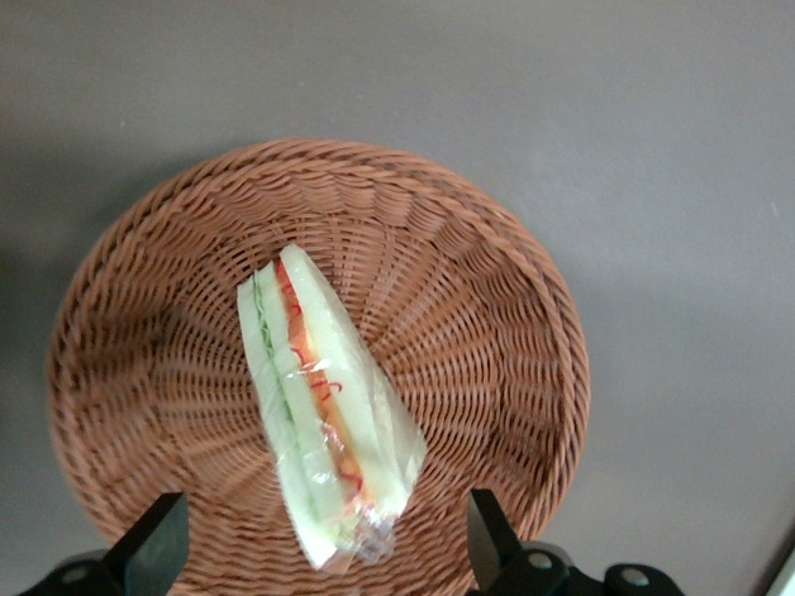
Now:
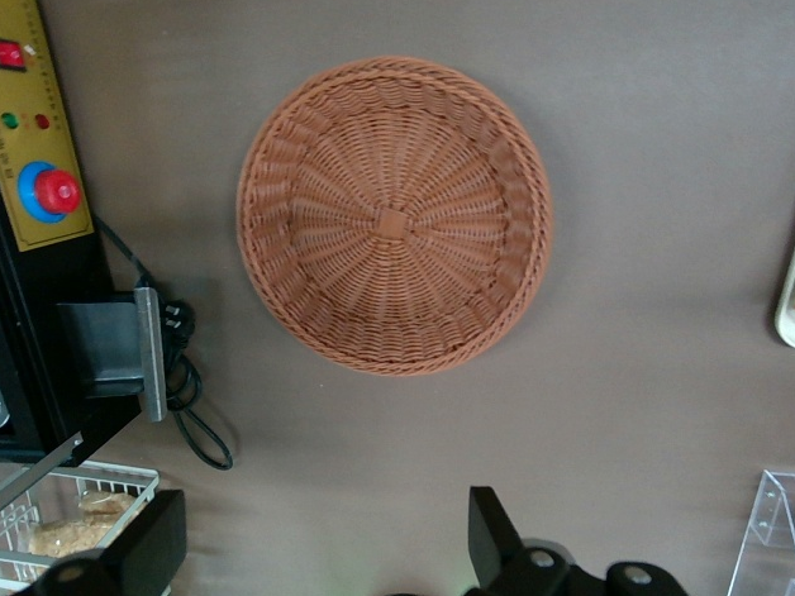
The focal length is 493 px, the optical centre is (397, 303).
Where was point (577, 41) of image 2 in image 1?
[655, 219]
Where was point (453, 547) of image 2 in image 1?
out of view
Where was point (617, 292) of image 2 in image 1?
[600, 542]
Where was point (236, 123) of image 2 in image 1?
[108, 155]
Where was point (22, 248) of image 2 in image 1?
out of view
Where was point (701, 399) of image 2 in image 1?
out of view
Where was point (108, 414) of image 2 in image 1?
out of view
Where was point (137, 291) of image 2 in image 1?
out of view
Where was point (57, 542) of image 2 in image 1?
out of view
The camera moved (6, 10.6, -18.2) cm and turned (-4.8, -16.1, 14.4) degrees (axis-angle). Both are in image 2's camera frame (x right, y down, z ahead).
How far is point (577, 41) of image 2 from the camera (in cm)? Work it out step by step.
In image 1: (655, 219)
Lens distortion: small
Corrected for the turn = (655, 219) rotated by (4.8, 16.1, -14.4) degrees = (832, 55)
Parallax in x = 832 - 577 = 255 px
Pixels from centre = 832 - 397 = 435 px
Depth = (focal length × move right - pixels from centre × move ahead) / parallax = (493 × 6 - 435 × (-18.2)) / 255 = (2958 - (-7917)) / 255 = 10875 / 255 = 42.6 cm
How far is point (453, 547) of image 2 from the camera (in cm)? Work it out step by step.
In image 1: out of view, so can't triangulate
Estimated depth ≈ 63.3 cm
